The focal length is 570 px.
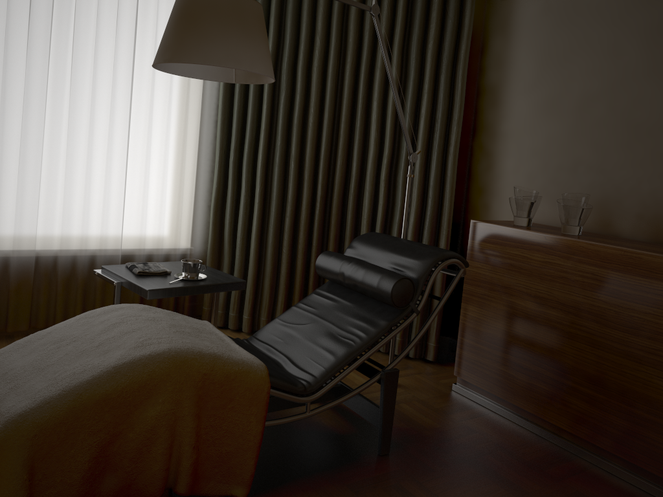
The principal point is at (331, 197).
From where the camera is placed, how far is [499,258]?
108 inches

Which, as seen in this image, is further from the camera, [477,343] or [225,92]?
[225,92]

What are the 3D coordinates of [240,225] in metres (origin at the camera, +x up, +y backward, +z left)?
(-0.18, -3.55, 0.57)

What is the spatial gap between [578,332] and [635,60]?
130cm

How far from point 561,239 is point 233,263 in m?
2.02

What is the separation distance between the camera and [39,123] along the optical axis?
3.09 meters

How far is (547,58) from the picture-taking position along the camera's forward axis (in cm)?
308

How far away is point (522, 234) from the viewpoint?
8.68 feet

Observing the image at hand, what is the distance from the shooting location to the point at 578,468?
89.8 inches

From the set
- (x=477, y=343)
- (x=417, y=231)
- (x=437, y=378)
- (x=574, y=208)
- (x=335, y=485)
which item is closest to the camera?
(x=335, y=485)

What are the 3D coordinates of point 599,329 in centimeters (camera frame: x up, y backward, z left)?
(-54, -232, -109)

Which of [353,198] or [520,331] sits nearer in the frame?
[520,331]

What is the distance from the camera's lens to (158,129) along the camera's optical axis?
11.4 feet

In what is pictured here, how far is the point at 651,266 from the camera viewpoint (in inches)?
85.0

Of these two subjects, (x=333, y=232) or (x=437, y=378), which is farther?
(x=333, y=232)

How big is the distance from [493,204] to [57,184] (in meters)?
2.49

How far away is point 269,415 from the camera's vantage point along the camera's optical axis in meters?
2.50

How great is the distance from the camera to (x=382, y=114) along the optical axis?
343 centimetres

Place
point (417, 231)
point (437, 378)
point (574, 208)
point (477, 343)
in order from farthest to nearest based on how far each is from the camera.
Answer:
1. point (417, 231)
2. point (437, 378)
3. point (477, 343)
4. point (574, 208)

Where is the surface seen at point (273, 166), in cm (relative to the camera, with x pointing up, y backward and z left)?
(19, -353, 36)

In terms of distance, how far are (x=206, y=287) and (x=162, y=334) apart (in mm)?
715

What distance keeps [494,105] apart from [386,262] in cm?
139

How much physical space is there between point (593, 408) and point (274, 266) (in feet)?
6.25
